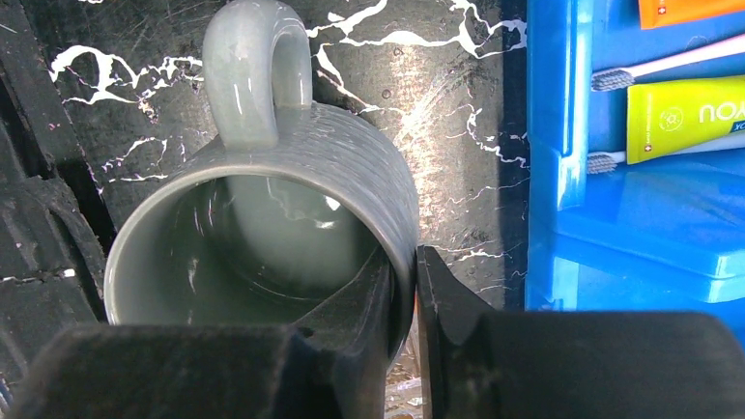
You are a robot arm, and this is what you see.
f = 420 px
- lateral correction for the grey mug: left 6 cm
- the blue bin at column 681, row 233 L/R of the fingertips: right
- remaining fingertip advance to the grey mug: 2 cm
